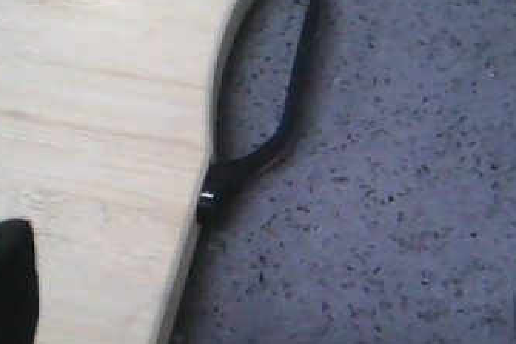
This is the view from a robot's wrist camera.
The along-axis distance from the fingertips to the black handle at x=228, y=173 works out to 92 mm.
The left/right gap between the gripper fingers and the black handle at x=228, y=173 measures 17 mm to the left.
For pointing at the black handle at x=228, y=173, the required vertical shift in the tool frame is down.
